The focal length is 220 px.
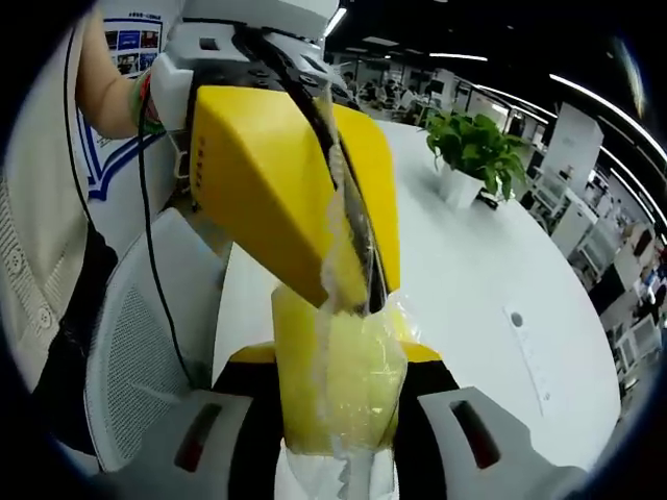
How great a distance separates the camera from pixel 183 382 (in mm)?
224

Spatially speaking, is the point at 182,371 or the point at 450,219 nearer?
the point at 182,371

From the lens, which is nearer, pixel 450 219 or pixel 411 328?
pixel 411 328

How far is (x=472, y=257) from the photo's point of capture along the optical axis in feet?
1.59

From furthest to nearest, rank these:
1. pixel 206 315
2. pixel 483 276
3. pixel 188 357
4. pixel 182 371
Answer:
pixel 483 276 > pixel 206 315 > pixel 188 357 > pixel 182 371

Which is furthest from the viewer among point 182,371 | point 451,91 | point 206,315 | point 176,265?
point 451,91

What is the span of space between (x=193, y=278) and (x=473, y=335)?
0.52 metres

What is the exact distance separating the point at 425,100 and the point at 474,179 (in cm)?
559.1

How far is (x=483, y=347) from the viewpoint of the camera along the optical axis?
312 mm

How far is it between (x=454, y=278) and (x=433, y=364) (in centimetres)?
42.4

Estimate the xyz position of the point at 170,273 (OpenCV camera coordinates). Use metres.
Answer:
(-0.256, 0.042, 0.271)

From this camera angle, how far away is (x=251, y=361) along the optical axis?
0.07 metres

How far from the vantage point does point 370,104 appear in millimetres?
4979

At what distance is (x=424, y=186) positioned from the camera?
2.398ft

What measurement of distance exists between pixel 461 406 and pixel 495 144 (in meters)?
0.67

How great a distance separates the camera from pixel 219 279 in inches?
14.97

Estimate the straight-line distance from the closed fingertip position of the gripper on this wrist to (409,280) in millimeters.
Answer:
322

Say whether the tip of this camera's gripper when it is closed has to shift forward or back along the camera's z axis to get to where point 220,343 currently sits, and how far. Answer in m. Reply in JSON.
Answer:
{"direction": "forward", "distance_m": 0.164}

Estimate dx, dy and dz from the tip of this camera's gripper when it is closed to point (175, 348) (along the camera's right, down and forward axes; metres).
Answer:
(-0.251, 0.098, 0.113)

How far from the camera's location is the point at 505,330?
0.33 metres

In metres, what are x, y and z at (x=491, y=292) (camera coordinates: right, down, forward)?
(0.362, 0.106, 0.408)

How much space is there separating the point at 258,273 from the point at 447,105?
6158 mm

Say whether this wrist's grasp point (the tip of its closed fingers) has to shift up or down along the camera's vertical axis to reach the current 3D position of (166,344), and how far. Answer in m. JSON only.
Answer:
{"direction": "down", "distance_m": 0.088}

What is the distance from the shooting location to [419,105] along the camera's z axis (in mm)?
4446

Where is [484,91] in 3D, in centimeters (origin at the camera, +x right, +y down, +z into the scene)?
(380.3, -396.9, 355.3)

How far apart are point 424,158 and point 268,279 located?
37.54 inches

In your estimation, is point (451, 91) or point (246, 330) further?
point (451, 91)
